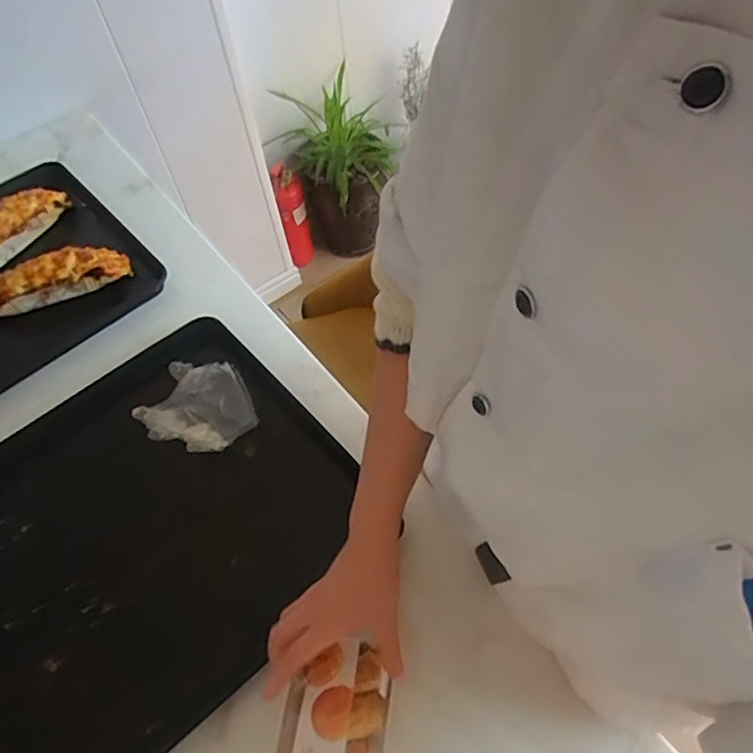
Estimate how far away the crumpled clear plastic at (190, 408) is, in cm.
69.4
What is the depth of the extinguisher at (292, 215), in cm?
175.3
